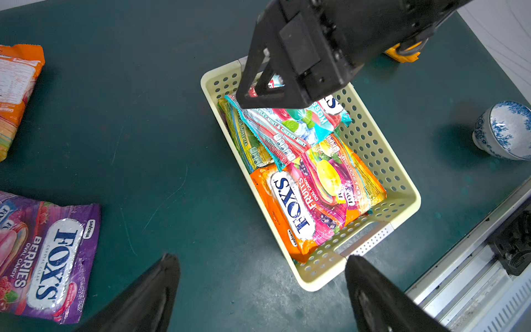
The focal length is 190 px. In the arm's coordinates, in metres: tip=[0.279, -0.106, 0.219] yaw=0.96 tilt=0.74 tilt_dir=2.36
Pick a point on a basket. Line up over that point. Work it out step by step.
Basket: pixel (364, 137)
Spot straight below the gripper: (242, 231)
Error right in the picture ≈ 0.191 m
Error up in the picture ≈ 0.136 m
Picture right, in the arm's axes = (cos(yaw), sin(yaw)) = (cos(0.96), sin(0.96)) = (0.574, 0.819)
Picture up, in the arm's axes = (-sin(yaw), cos(yaw)) = (-0.819, 0.574)
Move = error right * picture right + error up * picture up = 0.191 * (0.574, 0.819) + 0.136 * (-0.819, 0.574) = (-0.002, 0.234) m
Goal = tip + move = (0.279, -0.106) + (-0.002, 0.234) = (0.277, 0.128) m
Length of the move = sqrt((-0.002)^2 + 0.234^2) = 0.234 m
Already lined up (within 0.02 m)? 0.234 >= 0.02, so no
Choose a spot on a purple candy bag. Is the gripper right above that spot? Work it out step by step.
Purple candy bag: pixel (48, 234)
Spot straight below the gripper: (242, 231)
Error right in the picture ≈ -0.241 m
Error up in the picture ≈ 0.001 m
Picture right, in the arm's axes = (cos(yaw), sin(yaw)) = (cos(0.96), sin(0.96)) = (0.574, 0.819)
Picture up, in the arm's axes = (-sin(yaw), cos(yaw)) = (-0.819, 0.574)
Move = error right * picture right + error up * picture up = -0.241 * (0.574, 0.819) + 0.001 * (-0.819, 0.574) = (-0.139, -0.197) m
Goal = tip + move = (0.279, -0.106) + (-0.139, -0.197) = (0.140, -0.303) m
Length of the move = sqrt((-0.139)^2 + (-0.197)^2) = 0.241 m
Lined up (within 0.02 m)? 0.241 >= 0.02, so no
